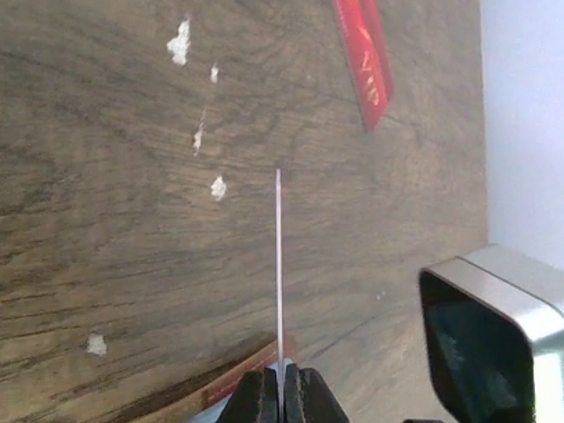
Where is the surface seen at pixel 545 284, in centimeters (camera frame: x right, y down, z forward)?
(5.6, 1.6, 11.6)

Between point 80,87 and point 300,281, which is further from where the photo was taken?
point 300,281

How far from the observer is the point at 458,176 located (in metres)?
0.471

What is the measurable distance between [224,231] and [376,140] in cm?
14.8

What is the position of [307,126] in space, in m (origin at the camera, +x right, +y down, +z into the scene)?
(0.011, -0.036, 0.227)

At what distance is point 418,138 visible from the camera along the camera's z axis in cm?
36.7

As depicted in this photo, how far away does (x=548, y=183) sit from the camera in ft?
1.970

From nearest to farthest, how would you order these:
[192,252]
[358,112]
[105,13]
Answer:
[105,13] → [192,252] → [358,112]

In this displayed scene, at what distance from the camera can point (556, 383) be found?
0.104 metres

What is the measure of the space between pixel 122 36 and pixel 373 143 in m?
0.182

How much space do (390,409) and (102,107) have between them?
247 mm

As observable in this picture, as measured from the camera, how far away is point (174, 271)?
154 mm

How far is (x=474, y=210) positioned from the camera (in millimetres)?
528

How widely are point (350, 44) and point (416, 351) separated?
0.660 ft

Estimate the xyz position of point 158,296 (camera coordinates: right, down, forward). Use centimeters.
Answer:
(-3.4, 2.3, 14.8)

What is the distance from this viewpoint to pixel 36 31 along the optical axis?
0.381 ft

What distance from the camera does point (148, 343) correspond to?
0.473ft

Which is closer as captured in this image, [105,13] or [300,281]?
[105,13]

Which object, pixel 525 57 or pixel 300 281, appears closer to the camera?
pixel 300 281

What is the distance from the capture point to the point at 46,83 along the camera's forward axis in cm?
11.8

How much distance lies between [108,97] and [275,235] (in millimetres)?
88

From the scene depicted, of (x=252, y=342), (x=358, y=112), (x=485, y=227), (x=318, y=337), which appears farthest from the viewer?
(x=485, y=227)
